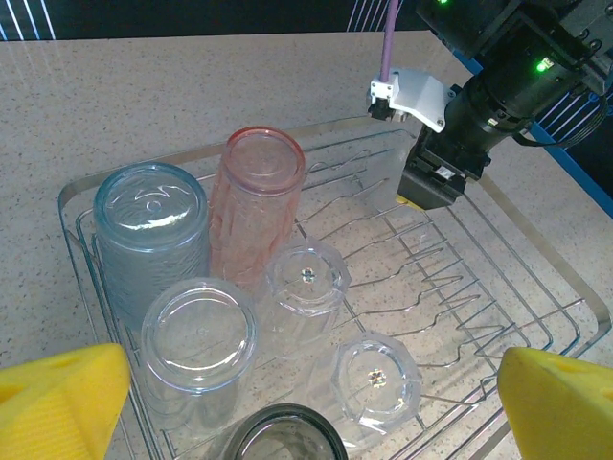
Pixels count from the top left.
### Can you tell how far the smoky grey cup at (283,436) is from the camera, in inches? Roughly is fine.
About 7 in.

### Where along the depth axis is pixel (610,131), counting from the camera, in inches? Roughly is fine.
About 25 in.

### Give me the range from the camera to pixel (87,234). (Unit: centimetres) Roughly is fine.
About 38 cm.

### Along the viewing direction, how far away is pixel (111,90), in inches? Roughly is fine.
About 19 in.

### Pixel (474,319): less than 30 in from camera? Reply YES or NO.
YES.

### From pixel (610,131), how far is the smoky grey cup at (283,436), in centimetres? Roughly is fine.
About 77 cm.

